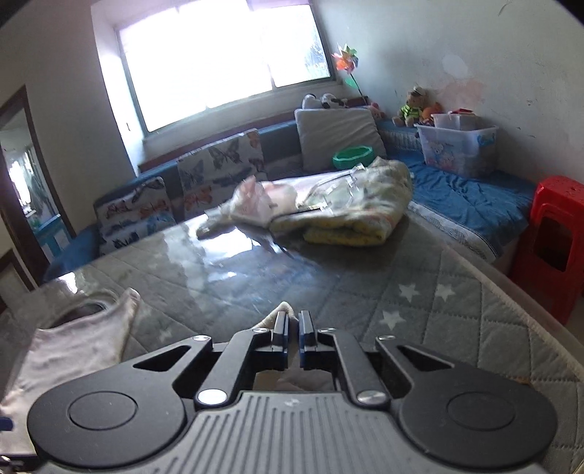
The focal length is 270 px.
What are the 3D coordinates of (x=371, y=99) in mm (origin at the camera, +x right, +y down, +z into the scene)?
(695, -1356, 2054)

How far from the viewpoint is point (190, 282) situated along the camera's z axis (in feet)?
1.205

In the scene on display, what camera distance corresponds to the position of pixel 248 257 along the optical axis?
0.383 metres

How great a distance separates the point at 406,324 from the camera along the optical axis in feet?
0.698

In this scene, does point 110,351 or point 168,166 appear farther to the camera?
point 168,166

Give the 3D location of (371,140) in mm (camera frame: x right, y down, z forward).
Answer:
(557, -786, 1744)

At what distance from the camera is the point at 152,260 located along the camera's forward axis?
0.475 meters

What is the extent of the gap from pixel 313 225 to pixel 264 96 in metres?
2.514

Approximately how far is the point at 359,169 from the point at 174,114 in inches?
104.77

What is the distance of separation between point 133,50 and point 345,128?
2.376 meters

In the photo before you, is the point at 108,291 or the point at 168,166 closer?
the point at 108,291

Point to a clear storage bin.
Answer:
(456, 146)

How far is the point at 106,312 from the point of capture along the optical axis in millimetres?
348

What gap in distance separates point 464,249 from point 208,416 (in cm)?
31.6

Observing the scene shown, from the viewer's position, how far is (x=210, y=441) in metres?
0.041

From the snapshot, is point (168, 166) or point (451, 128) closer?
point (451, 128)

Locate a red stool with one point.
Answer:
(551,240)

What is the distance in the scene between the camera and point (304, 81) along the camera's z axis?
2.410m

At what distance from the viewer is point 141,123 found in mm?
2223
